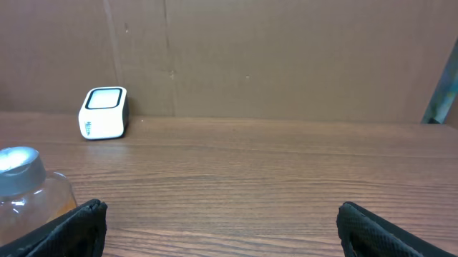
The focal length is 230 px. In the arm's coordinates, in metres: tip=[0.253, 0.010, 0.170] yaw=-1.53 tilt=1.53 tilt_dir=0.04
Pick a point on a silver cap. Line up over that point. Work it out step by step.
Silver cap: at (23, 172)
Spot straight below the gripper: below the picture
Error right in the picture ≈ -0.147 m
Error up in the picture ≈ 0.063 m
Picture right, in the arm's axes = (cos(yaw), sin(yaw)) = (cos(-1.53), sin(-1.53)) = (0.041, -0.999)
Picture up, in the arm's axes = (-sin(yaw), cos(yaw)) = (0.999, 0.041)
Move = error right × picture right + error up × picture up = -0.147 × (0.041, -0.999) + 0.063 × (0.999, 0.041) = (0.057, 0.149) m
Target = tip + move = (0.253, 0.010) + (0.057, 0.149) = (0.310, 0.159) m
Distance to move = √(0.057² + 0.149²) = 0.160 m
Already lined up (within 0.02 m)? 0.160 ≥ 0.02, so no
